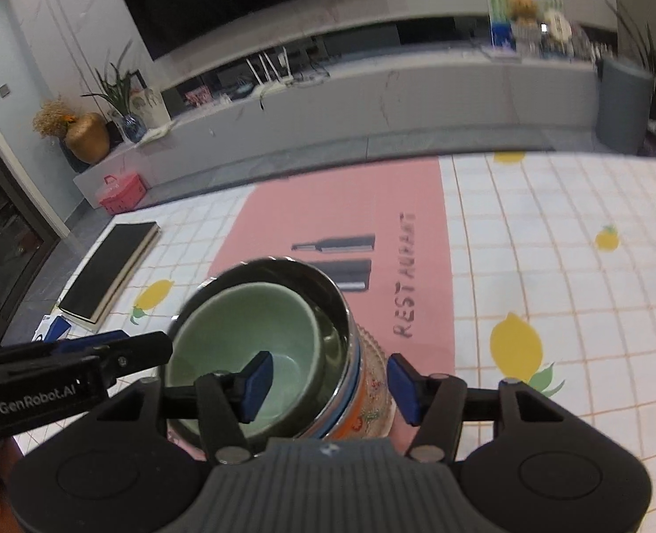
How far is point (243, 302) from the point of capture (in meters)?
0.18

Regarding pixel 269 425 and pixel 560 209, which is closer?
pixel 269 425

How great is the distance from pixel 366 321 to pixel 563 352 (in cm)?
17.8

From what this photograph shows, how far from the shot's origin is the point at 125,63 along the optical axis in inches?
53.35

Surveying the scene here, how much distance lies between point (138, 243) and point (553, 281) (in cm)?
56.6

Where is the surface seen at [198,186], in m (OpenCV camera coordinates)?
(-0.653, -0.409, 1.549)

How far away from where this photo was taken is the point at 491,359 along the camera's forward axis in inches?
9.25

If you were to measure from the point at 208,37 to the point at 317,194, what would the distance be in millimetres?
1434

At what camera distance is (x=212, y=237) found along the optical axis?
0.46 m

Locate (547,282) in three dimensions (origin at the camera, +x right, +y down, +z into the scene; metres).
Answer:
(0.205, 0.013, 0.262)

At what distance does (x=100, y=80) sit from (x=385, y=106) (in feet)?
5.27

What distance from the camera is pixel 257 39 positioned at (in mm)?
1268

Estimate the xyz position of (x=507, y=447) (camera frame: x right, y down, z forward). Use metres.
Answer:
(0.037, 0.037, 0.053)

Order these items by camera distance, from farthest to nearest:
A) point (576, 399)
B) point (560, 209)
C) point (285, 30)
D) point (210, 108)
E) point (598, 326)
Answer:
point (210, 108) > point (285, 30) > point (560, 209) > point (598, 326) > point (576, 399)

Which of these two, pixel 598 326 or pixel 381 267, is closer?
pixel 598 326

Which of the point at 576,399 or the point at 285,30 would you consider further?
the point at 285,30

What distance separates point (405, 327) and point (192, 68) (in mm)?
1755

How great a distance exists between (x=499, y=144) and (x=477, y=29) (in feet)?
1.95

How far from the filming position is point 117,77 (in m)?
1.37

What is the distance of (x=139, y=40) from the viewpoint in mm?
1251

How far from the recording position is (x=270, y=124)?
4.475ft

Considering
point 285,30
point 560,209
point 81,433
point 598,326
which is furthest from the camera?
point 285,30

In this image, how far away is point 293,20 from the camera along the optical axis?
118.1cm
